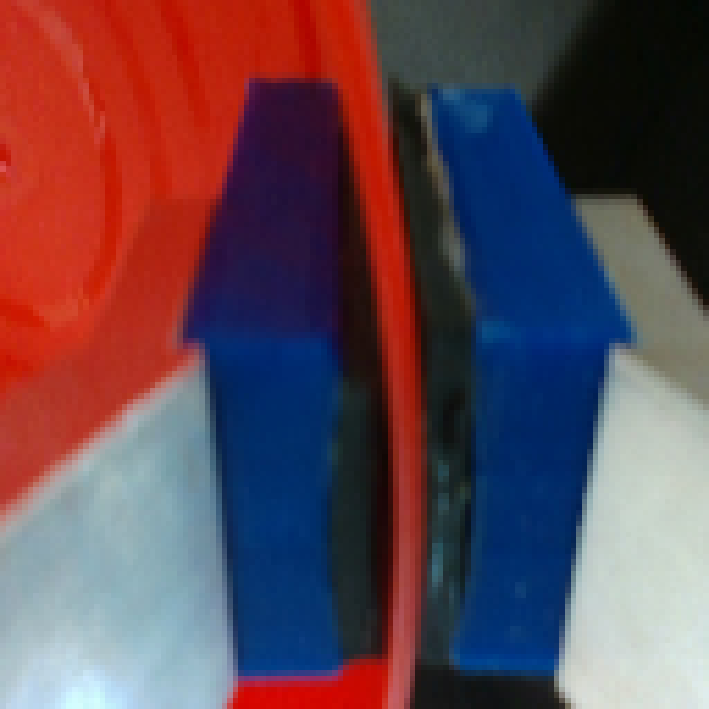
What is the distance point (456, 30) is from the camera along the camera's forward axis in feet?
1.01

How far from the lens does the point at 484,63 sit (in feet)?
1.03

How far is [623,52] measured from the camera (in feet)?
1.02

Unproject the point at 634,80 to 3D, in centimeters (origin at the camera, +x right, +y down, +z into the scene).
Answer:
(12.6, -9.3, 31.3)

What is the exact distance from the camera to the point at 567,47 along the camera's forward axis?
31.3 centimetres

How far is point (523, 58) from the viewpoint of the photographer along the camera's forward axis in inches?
12.39

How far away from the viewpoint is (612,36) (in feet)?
1.02

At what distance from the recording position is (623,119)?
12.45 inches

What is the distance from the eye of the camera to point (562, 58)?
0.31 meters

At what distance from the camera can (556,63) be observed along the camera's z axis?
31.5 cm

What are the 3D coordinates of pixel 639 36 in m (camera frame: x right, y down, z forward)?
(0.128, -0.107, 0.310)
